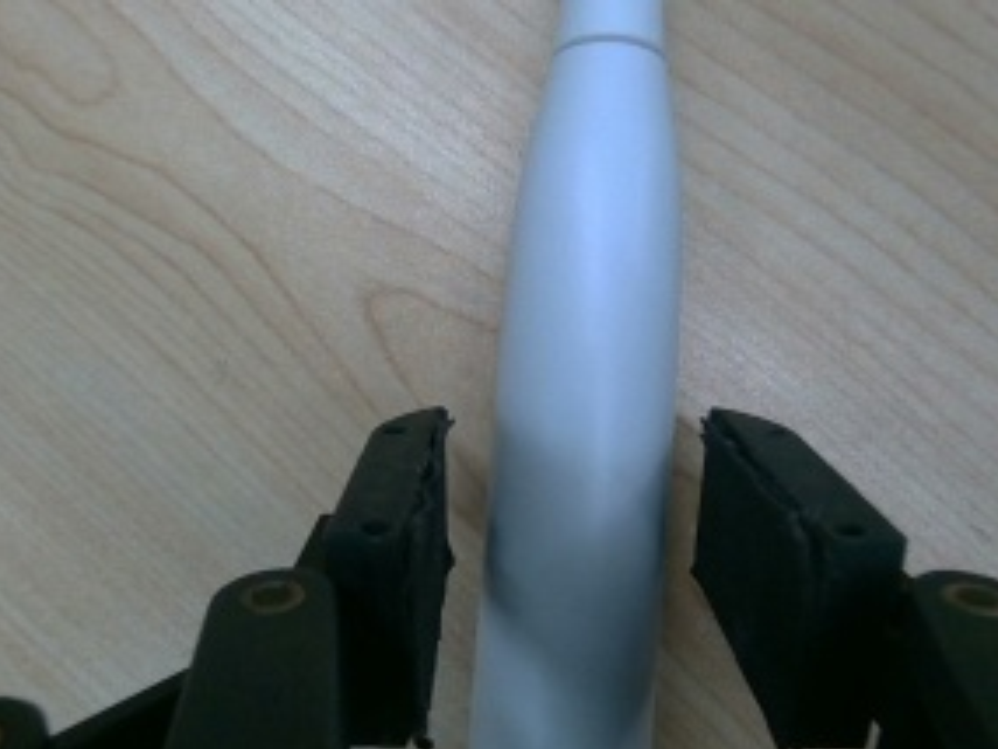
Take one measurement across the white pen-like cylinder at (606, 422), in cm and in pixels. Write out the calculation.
Real span ≈ 2.0 cm
Endpoints: (500, 415), (671, 427)
Span in pixels = √((671 − 500)² + (427 − 415)²) = 171 px
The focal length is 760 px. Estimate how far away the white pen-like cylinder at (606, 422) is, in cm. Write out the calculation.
Depth = focal length × real span ÷ span in pixels = 760 × 2.0 ÷ 171 = 8.9 cm
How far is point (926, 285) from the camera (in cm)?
11.5
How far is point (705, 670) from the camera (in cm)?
11.7
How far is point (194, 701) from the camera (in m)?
0.06
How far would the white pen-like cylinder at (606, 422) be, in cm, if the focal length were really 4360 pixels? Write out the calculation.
Depth = focal length × real span ÷ span in pixels = 4360 × 2.0 ÷ 171 = 51.0 cm
